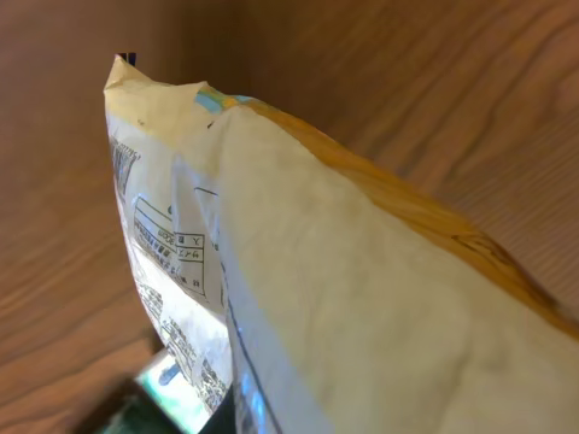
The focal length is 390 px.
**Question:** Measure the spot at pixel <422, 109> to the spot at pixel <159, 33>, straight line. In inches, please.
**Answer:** 6.5 inches.

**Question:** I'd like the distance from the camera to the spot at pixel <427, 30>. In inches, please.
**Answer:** 9.1 inches.

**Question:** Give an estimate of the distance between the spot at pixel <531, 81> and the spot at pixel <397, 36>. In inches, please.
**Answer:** 3.3 inches.

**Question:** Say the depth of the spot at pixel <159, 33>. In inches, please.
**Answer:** 9.3 inches.

